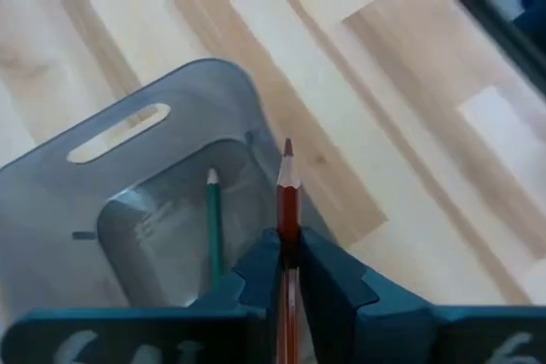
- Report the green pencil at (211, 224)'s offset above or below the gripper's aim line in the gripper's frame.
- 0.046 m down
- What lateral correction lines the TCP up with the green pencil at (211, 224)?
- 0.041 m left
